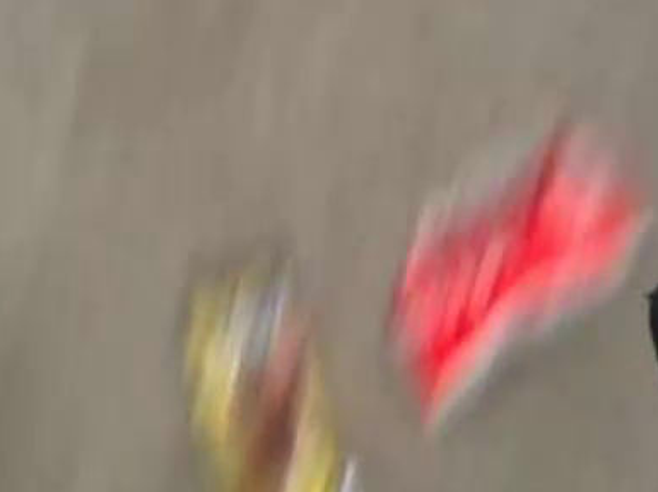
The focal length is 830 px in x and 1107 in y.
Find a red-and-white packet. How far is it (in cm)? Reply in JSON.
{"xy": [525, 246], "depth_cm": 48.9}
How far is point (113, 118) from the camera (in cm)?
60.1
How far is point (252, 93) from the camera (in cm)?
58.7
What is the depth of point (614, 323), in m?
0.46
